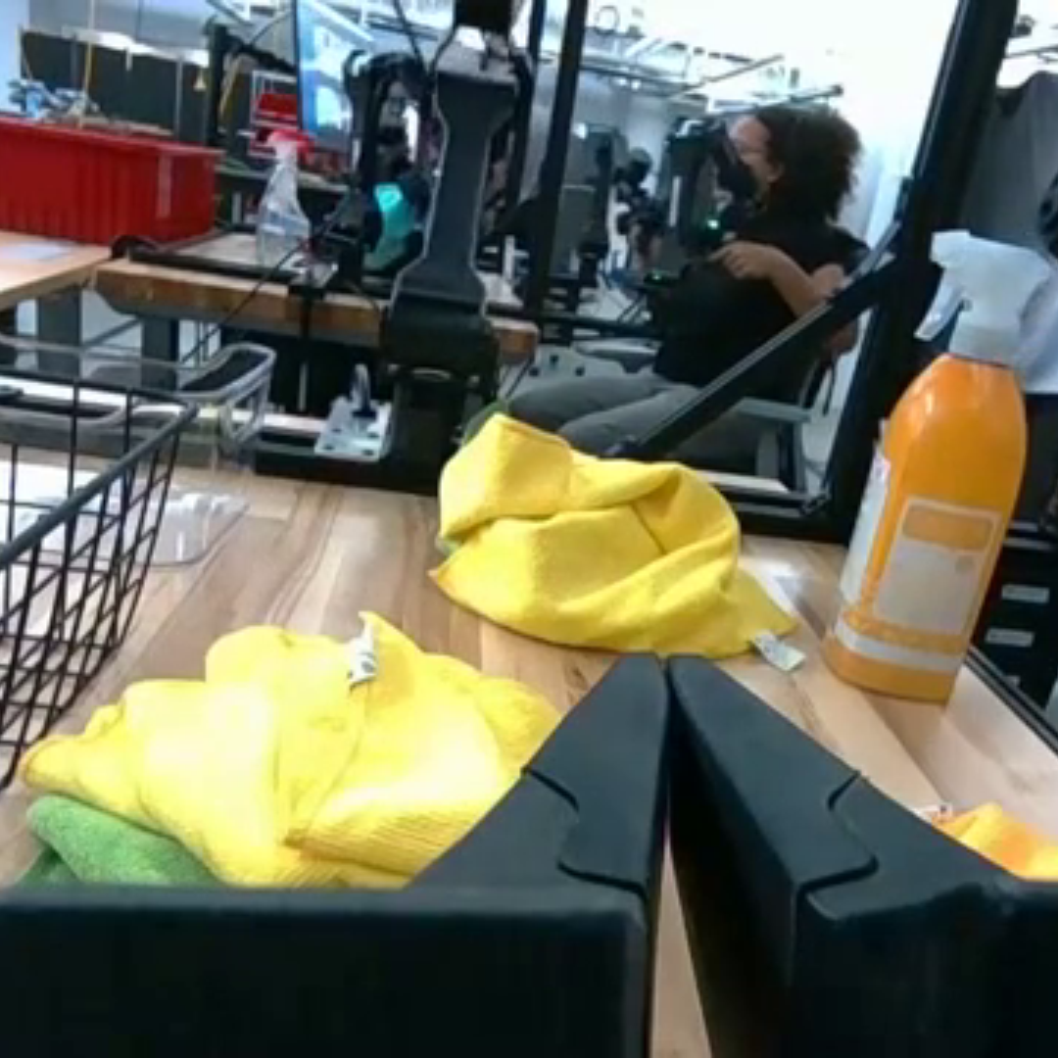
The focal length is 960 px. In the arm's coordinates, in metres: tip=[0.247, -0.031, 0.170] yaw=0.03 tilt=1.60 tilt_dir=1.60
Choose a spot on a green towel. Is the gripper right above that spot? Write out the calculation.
Green towel: at (98, 850)
Where the gripper would land: below the image
Gap right in the image: about -0.140 m
Gap up in the image: about 0.149 m
Image right, in the arm's axes = (cos(yaw), sin(yaw)) = (cos(0.03), sin(0.03)) = (1.000, 0.030)
Image up, in the arm's axes = (-sin(yaw), cos(yaw)) = (-0.030, 1.000)
Move = gap right * image right + gap up * image up = -0.140 * (1.000, 0.030) + 0.149 * (-0.030, 1.000) = (-0.144, 0.145) m
New position = tip + move = (0.247, -0.031) + (-0.144, 0.145) = (0.103, 0.114) m
Length of the move = sqrt((-0.144)^2 + 0.145^2) = 0.204 m
Lined up (within 0.02 m)? 0.204 >= 0.02, so no
